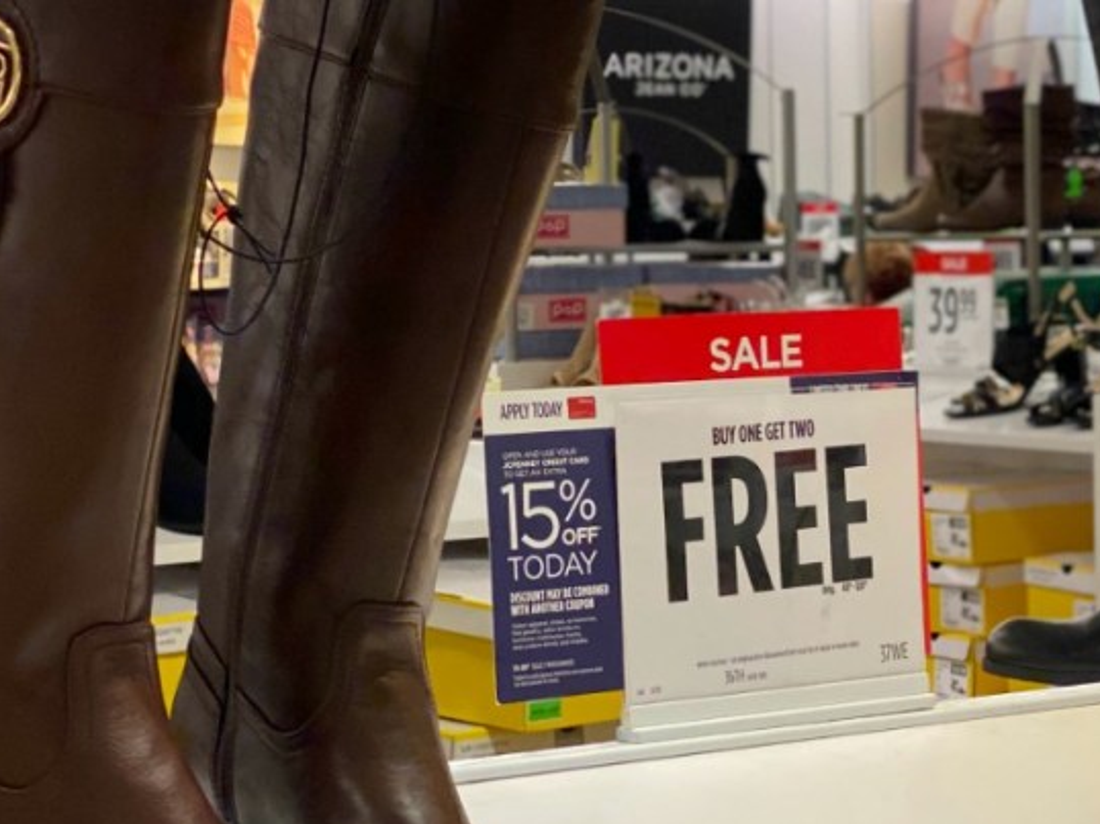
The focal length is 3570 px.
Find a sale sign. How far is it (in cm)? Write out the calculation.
Pixel: (767, 520)
Endpoints: (759, 315), (775, 726)
Apparent size = sqrt((775 - 759)^2 + (726 - 315)^2) = 411 px
Physical size: about 23.6 cm
Distance = focal length * physical size / apparent size = 3570 * 23.6 / 411 = 205.0 cm
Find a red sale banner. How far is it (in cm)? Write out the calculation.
Pixel: (749, 346)
Endpoints: (604, 350), (900, 340)
Apparent size = sqrt((900 - 604)^2 + (350 - 340)^2) = 296 px
Physical size: about 17.9 cm
Distance = focal length * physical size / apparent size = 3570 * 17.9 / 296 = 215.9 cm
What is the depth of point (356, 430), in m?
1.66
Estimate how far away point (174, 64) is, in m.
1.55
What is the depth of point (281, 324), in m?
1.67
